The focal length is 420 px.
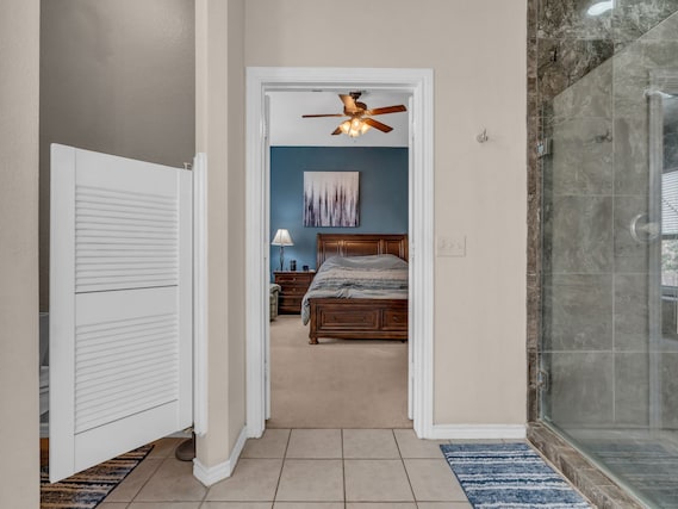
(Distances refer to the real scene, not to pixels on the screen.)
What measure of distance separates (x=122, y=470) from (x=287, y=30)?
2.42 metres

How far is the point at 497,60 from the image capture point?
2347 mm

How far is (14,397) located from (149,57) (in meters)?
1.90

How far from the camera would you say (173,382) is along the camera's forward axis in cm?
172

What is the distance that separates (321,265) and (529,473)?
16.5ft

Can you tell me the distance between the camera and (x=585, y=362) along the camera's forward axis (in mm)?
2093

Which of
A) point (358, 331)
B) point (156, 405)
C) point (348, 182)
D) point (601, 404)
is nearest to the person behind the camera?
point (156, 405)

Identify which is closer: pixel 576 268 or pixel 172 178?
pixel 172 178

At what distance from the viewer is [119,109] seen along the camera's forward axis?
89.7 inches

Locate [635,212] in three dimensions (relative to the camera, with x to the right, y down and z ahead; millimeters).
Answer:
(1280, -180, 1818)

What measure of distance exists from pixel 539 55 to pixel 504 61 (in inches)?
7.2

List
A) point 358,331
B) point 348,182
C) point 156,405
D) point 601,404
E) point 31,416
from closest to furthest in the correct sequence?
1. point 31,416
2. point 156,405
3. point 601,404
4. point 358,331
5. point 348,182

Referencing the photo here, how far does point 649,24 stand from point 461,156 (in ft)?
3.47

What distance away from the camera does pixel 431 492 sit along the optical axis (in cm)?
182

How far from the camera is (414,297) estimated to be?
7.91 feet

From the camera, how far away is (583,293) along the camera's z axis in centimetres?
211

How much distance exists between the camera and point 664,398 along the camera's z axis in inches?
70.0

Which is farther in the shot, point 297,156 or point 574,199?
point 297,156

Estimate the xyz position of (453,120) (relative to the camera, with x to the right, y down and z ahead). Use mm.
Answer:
(637, -744, 2339)

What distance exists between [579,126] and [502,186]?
0.46 meters

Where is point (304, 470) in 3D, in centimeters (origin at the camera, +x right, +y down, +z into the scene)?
(-17, 103, 200)

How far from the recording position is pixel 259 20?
233 cm

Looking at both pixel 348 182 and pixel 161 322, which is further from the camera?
pixel 348 182
